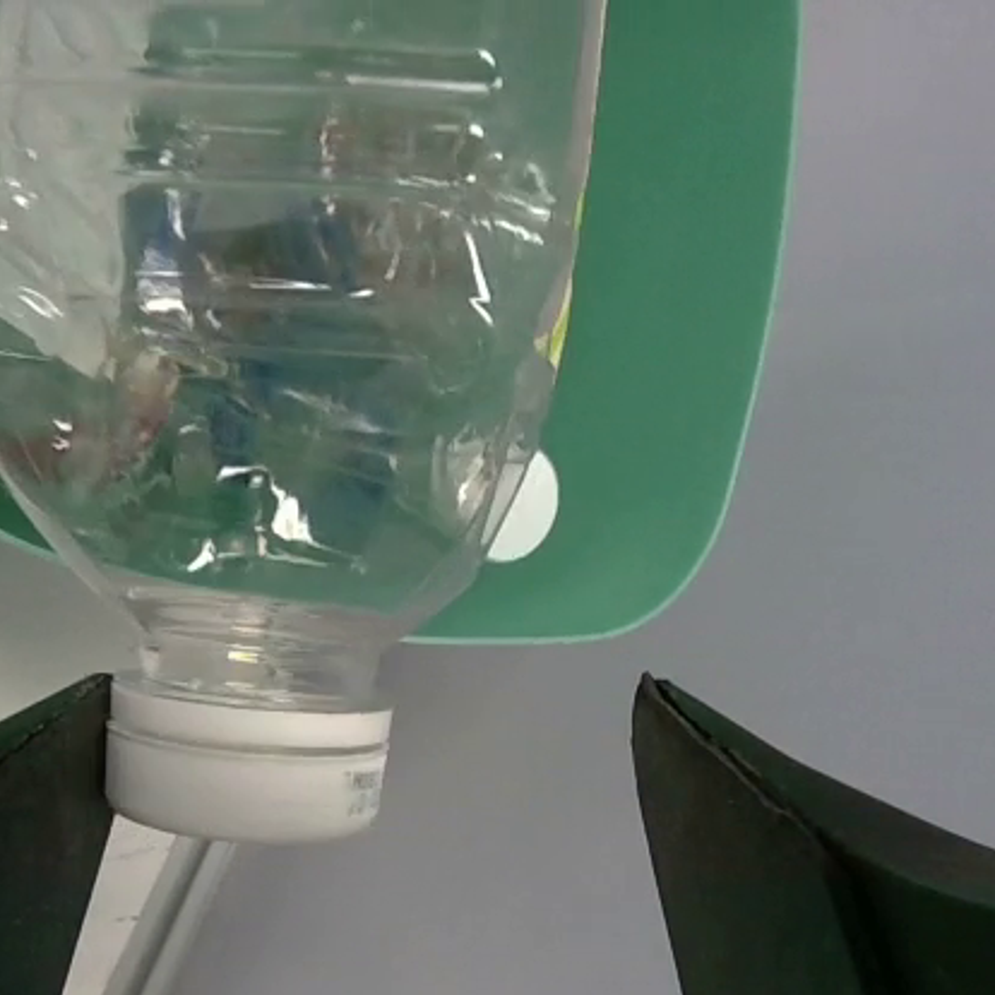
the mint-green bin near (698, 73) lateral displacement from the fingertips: right: 82 millimetres
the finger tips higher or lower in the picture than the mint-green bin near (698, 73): lower
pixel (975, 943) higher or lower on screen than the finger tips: lower
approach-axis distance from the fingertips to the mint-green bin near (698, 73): 191 millimetres
